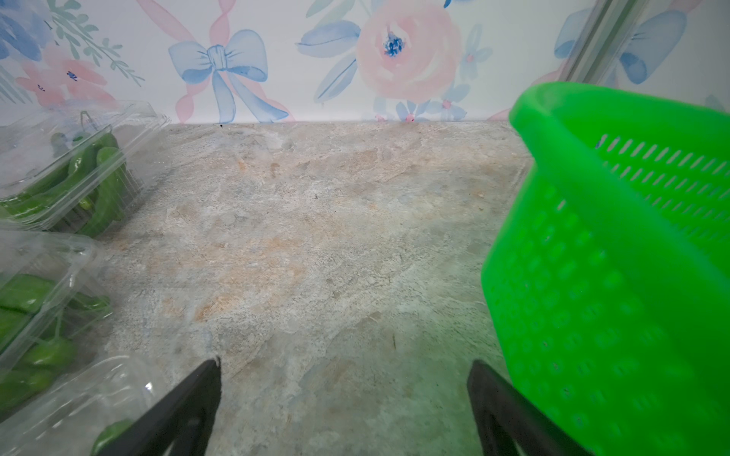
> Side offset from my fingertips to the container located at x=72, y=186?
The left-right offset of the container located at x=72, y=186 with respect to the end effector is 23.1 cm left.
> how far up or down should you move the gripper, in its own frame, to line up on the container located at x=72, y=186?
The gripper's vertical error to the container located at x=72, y=186, expressed in its own frame, is 2.2 cm up.
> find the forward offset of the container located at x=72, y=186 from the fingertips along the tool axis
Along the tool axis, the container located at x=72, y=186 sits beyond the tool tip by 14.0 cm.
